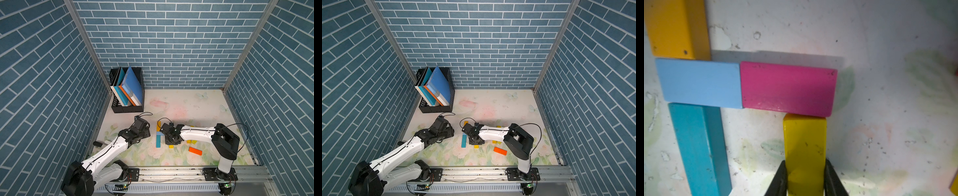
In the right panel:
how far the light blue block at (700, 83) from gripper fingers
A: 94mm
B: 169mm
A
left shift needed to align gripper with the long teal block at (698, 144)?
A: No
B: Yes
B
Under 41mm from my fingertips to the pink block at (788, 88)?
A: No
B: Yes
A
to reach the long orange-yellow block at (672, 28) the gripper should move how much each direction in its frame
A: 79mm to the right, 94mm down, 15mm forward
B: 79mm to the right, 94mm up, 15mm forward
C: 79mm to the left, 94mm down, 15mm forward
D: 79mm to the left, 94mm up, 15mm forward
D
